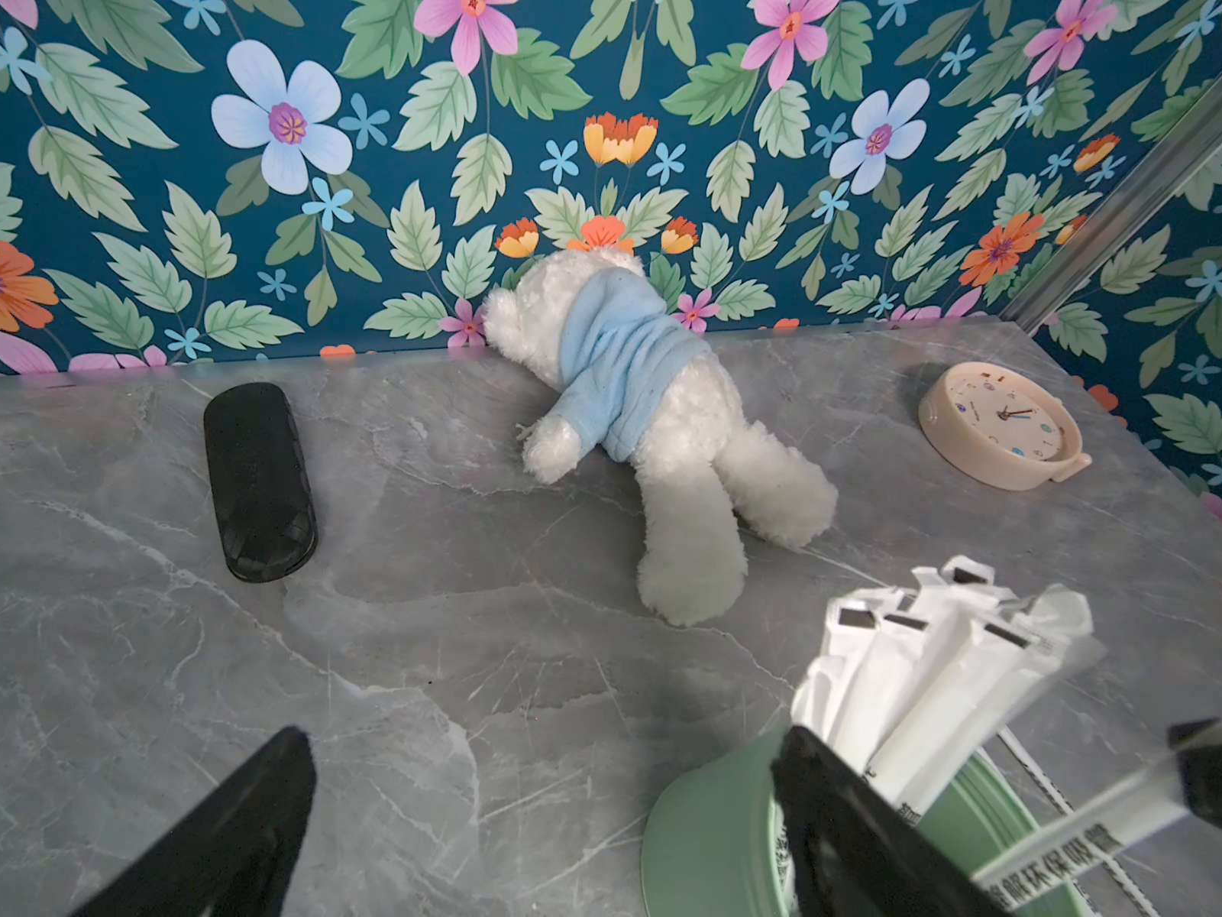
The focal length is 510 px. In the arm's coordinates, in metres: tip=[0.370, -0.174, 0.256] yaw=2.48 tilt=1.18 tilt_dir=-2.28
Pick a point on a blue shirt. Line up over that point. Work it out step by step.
Blue shirt: pixel (625, 345)
Where the gripper would land: (499, 868)
Offset right in the image ≈ 0.068 m
Offset up in the image ≈ 0.281 m
Image right, in the arm's axes = (cos(yaw), sin(yaw)) = (cos(2.48), sin(2.48)) = (-0.789, 0.614)
Image up, in the arm's axes = (-sin(yaw), cos(yaw)) = (-0.614, -0.789)
Move = offset right × image right + offset up × image up = 0.068 × (-0.789, 0.614) + 0.281 × (-0.614, -0.789) = (-0.226, -0.180) m
Target = tip + move = (0.370, -0.174) + (-0.226, -0.180) = (0.144, -0.354) m
Distance to move = √((-0.226)² + (-0.180)²) = 0.289 m
Lined up to begin with (within 0.02 m)? 0.289 ≥ 0.02, so no
